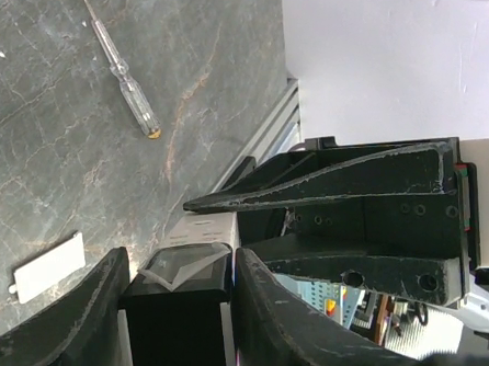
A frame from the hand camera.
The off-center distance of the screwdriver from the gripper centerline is 38 mm to the left.
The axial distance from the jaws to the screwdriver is 210 mm.
